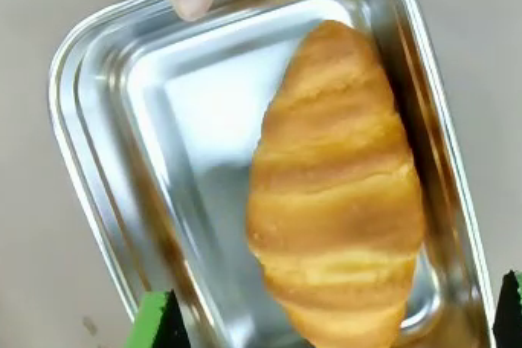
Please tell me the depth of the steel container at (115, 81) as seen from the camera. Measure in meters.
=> 0.213m
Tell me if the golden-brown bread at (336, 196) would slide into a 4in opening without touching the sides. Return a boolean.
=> true
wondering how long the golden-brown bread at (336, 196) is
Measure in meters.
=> 0.116m
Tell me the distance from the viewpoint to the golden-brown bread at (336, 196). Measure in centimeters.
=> 19.3cm
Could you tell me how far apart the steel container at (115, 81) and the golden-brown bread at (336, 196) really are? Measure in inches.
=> 3.9in
